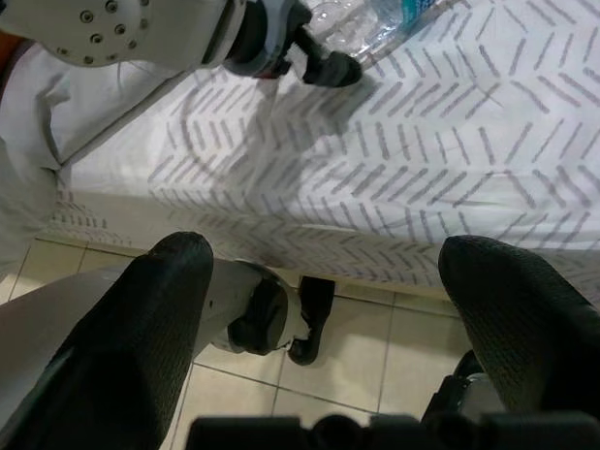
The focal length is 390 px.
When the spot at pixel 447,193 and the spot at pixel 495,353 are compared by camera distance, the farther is the spot at pixel 447,193.
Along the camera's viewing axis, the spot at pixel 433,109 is 0.32 m out.
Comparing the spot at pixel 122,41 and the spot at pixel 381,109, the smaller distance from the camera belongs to the spot at pixel 122,41.
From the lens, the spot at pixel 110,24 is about 0.18 m away.
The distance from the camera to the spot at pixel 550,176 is 0.28 m.
